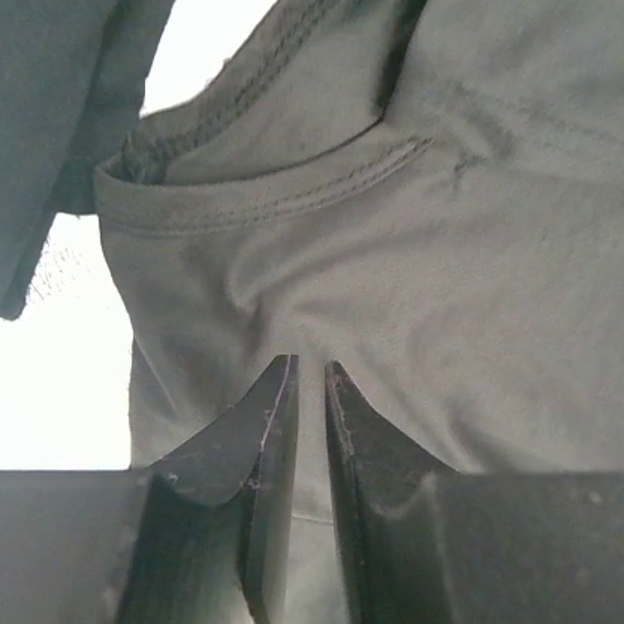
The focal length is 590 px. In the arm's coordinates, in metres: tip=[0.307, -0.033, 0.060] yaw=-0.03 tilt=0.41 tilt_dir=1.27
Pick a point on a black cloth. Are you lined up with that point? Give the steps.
Black cloth: pixel (0, 53)
Spot straight below the gripper: (292, 288)
Offset right in the image ≈ -0.066 m
Offset up in the image ≈ 0.074 m
Image right, in the arm's axes = (cos(yaw), sin(yaw)) = (cos(-0.03), sin(-0.03)) = (1.000, -0.030)
Image up, in the arm's axes = (-sin(yaw), cos(yaw)) = (0.030, 1.000)
Move = offset right × image right + offset up × image up = -0.066 × (1.000, -0.030) + 0.074 × (0.030, 1.000) = (-0.064, 0.076) m
Target = tip + move = (0.307, -0.033) + (-0.064, 0.076) = (0.243, 0.043) m
Distance to move = √((-0.064)² + 0.076²) = 0.099 m
Lined up (within 0.02 m)? 0.099 ≥ 0.02, so no
